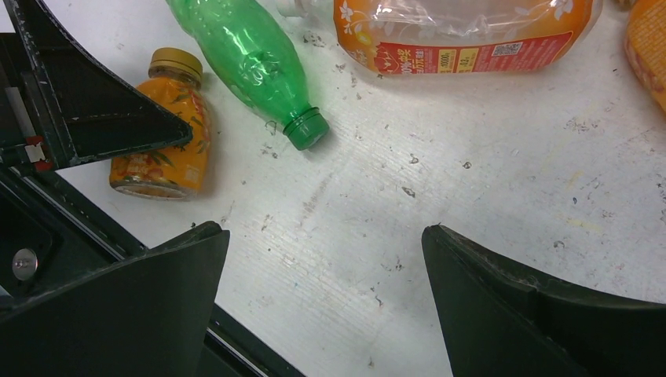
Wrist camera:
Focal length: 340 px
<question>Suppose the robot spins its wrist half a turn around the camera's viewing axis. Would the crushed orange-labelled bottle near (463,31) then appear right or left of the green bottle near (248,59)?</question>
<answer>left</answer>
<question>To push the crushed orange-labelled bottle near (463,31) toward the green bottle near (248,59), which side of the crushed orange-labelled bottle near (463,31) does my hand go on, right or left, from the camera's view?</question>
<answer>right</answer>
